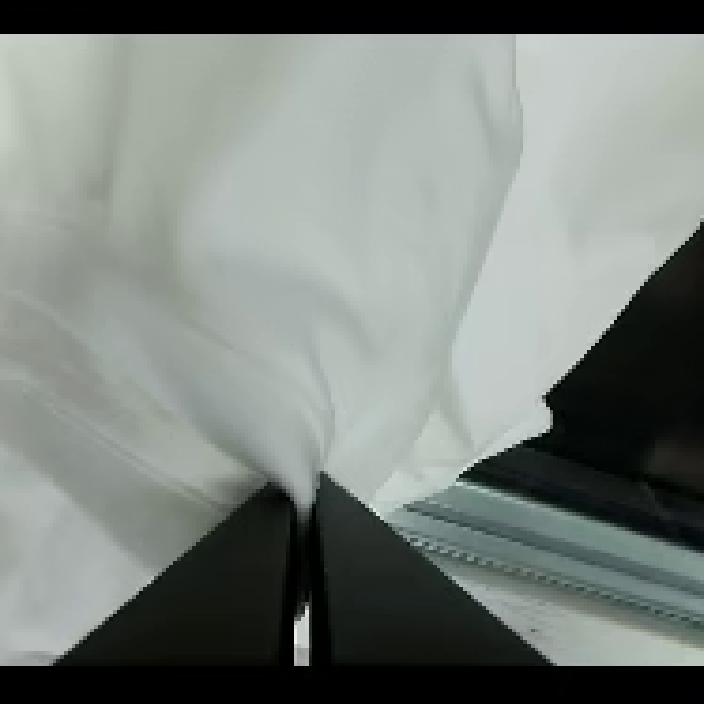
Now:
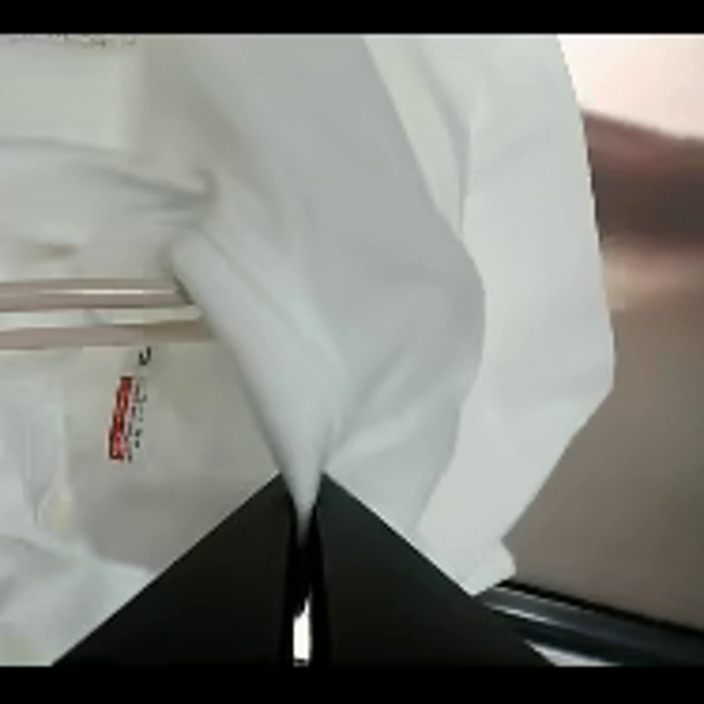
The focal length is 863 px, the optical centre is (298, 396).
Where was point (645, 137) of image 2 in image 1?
out of view
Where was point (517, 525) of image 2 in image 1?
[556, 381]
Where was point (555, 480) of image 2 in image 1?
[609, 333]
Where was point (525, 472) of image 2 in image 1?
[581, 323]
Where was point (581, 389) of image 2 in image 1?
[665, 229]
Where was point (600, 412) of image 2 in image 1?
[677, 258]
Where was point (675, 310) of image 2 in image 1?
out of view
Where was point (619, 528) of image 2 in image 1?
[667, 392]
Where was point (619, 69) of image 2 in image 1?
out of view
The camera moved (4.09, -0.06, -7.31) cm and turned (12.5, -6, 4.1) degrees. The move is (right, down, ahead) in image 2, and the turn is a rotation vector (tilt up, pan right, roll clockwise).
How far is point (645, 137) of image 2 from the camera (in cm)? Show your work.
Same point in image 1: out of view, so can't triangulate
Depth ≈ 36.1 cm
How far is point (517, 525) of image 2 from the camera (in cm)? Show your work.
Same point in image 1: (556, 381)
Lens distortion: small
Corrected for the turn = (556, 381) rotated by (-12.5, 6, -4.1) degrees = (669, 552)
Parallax in x = 669 − 517 = 152 px
Pixels from centre = 669 − 298 = 371 px
Depth = (focal length × move right − pixels from centre × move ahead) / parallax = (863 × 4.09 − 371 × (-7.31)) / 152 = (3529.67 − (-2712.01)) / 152 = 6241.68 / 152 = 41.1 cm
